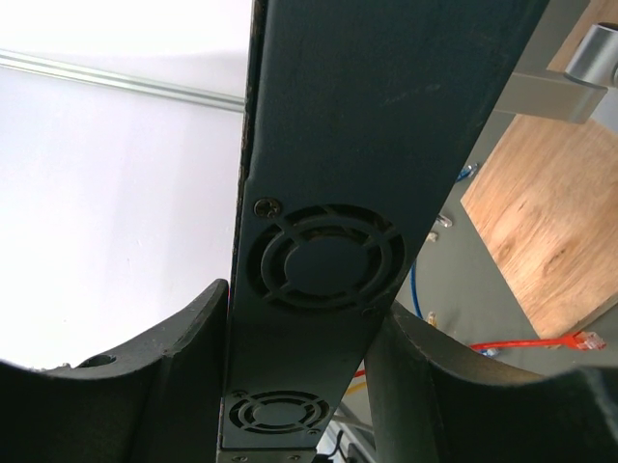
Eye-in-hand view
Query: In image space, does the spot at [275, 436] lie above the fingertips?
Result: No.
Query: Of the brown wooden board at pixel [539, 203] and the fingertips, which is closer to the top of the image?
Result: The brown wooden board at pixel [539, 203].
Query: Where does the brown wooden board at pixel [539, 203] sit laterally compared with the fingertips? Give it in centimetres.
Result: Right: 23.6cm.
